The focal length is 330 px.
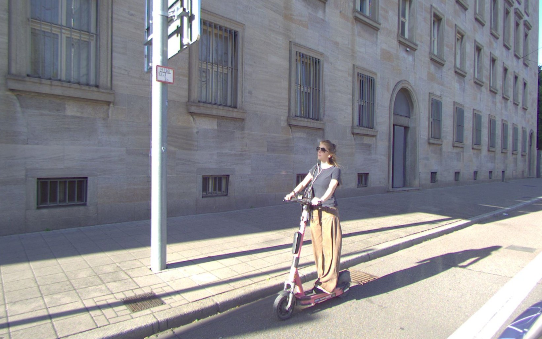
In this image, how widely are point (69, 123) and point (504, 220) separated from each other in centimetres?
1085

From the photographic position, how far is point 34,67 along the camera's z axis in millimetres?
5713

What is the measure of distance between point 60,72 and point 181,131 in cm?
258

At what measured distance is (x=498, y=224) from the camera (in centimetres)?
851

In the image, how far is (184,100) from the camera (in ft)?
24.4

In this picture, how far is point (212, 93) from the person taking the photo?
8.14 m

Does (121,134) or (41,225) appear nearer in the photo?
(41,225)

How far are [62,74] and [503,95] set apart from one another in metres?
28.8

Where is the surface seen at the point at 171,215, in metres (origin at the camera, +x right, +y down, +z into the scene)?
(-2.22, 0.99, 7.22)

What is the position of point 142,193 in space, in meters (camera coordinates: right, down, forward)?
(-2.72, 0.48, 6.80)

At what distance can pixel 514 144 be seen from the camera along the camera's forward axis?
91.5 ft

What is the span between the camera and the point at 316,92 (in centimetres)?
1080

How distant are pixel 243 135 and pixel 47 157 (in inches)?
176

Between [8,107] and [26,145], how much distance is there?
2.15 ft

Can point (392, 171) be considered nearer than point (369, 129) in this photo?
No

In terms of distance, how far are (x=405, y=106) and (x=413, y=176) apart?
3196 millimetres

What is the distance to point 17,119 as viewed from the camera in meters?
5.34

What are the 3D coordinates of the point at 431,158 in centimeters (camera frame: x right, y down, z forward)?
(793, -55, 1673)

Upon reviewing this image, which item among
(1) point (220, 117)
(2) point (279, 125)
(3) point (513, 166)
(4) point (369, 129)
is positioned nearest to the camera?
(1) point (220, 117)

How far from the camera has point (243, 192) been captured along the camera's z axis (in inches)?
342

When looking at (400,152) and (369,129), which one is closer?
(369,129)

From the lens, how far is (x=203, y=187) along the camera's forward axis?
8085 millimetres

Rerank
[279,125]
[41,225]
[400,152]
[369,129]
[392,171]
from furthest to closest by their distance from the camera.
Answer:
1. [400,152]
2. [392,171]
3. [369,129]
4. [279,125]
5. [41,225]
